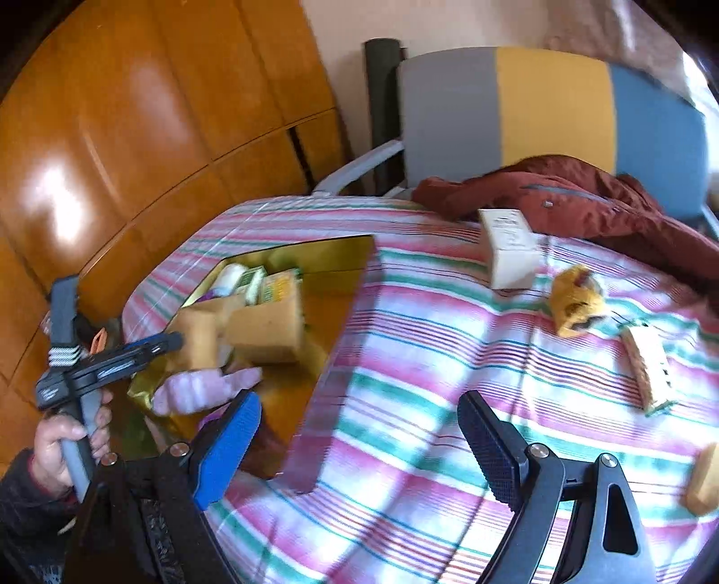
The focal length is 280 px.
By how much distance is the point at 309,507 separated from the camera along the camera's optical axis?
173mm

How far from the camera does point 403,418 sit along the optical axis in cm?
21.2

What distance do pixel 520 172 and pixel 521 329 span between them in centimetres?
21.2

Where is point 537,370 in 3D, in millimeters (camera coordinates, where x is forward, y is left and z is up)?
(200, -156, -48)

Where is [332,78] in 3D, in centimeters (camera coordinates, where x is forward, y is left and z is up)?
(102.8, 13.3, 121.5)

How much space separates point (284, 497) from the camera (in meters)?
0.182

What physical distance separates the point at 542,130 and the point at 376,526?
94.6cm

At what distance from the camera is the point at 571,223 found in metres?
0.274

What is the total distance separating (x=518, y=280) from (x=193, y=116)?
1090 mm

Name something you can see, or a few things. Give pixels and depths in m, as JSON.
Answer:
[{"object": "striped bed cover", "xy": [427, 337], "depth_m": 0.257}]

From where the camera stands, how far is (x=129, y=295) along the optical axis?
2.283 ft

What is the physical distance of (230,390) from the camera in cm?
24.6

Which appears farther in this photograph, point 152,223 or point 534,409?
point 152,223

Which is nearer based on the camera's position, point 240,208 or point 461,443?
point 461,443

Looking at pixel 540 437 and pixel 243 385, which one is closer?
pixel 540 437

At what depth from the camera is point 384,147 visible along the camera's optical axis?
843mm

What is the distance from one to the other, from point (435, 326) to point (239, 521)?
259 millimetres

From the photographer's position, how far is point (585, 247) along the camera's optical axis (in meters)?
0.278
